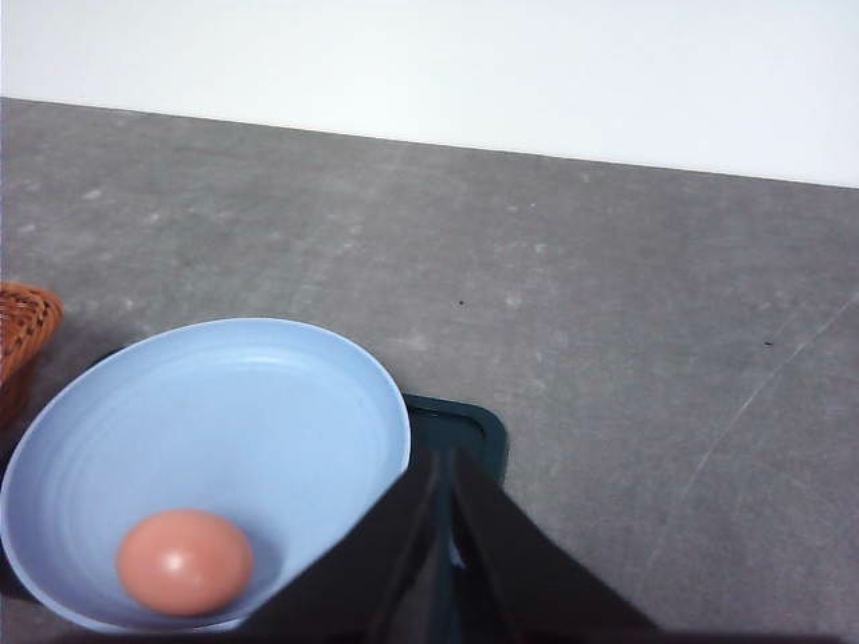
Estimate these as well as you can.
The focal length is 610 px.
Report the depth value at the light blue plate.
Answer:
Approximately 35.6 centimeters.
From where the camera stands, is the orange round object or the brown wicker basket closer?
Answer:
The orange round object.
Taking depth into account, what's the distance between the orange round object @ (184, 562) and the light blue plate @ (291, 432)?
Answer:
Approximately 11.0 centimeters.
